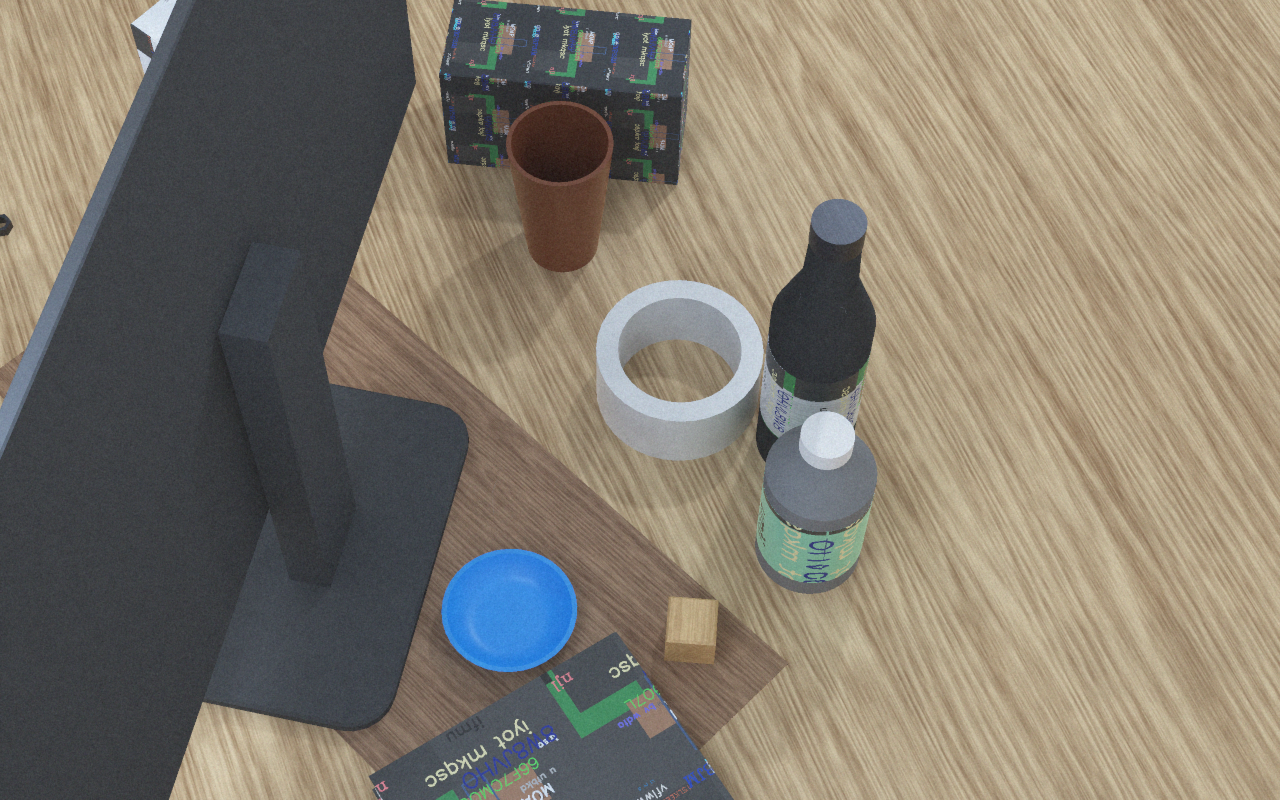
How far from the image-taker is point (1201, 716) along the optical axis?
47.90 inches

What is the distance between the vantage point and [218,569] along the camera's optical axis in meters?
1.093

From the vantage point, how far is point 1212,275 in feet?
4.518

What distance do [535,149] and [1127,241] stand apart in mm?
398

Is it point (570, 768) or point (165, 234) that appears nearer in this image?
point (165, 234)

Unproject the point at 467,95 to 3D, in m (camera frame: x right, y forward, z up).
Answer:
(-0.111, 1.350, 0.196)

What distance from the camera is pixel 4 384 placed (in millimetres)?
1320

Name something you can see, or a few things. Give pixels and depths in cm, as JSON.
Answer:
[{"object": "box", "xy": [569, 66], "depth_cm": 133.9}, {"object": "bottle", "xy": [819, 329], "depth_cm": 116.1}]

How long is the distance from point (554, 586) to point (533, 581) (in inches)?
0.56

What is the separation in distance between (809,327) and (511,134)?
251mm

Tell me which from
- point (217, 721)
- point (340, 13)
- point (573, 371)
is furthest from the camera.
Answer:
point (573, 371)

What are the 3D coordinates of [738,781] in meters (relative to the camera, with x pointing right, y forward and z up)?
(0.056, 1.192, -0.217)

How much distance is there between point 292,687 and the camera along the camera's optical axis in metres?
1.206

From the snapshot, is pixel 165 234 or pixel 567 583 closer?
pixel 165 234

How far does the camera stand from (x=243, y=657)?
1.215m

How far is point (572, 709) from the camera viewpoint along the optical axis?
118.9 cm

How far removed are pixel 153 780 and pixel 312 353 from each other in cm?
23.2

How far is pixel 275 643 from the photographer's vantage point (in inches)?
48.04
